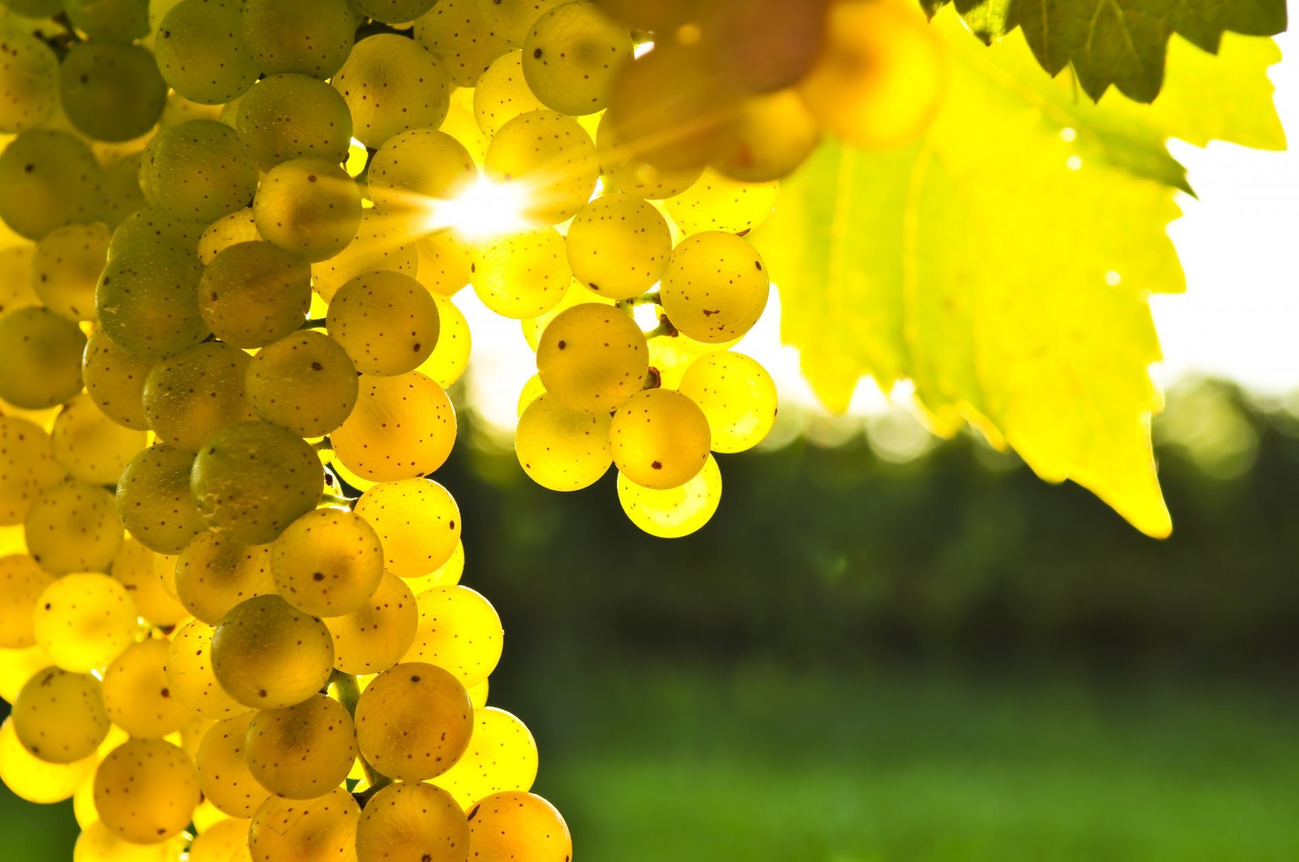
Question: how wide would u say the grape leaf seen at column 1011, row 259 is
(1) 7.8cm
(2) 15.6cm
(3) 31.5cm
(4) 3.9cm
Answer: 1

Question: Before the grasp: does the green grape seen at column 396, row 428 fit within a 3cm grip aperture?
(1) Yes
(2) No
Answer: 1

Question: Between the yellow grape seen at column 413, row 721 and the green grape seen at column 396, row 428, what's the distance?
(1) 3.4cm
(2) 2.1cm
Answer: 1

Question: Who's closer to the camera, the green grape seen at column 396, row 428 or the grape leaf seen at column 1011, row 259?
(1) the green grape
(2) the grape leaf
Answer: 1

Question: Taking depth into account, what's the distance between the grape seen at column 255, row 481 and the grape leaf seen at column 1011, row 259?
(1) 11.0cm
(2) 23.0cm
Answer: 1

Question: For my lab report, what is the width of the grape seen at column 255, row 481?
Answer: 1.4cm.

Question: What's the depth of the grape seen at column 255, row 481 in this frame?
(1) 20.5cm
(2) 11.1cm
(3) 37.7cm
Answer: 1

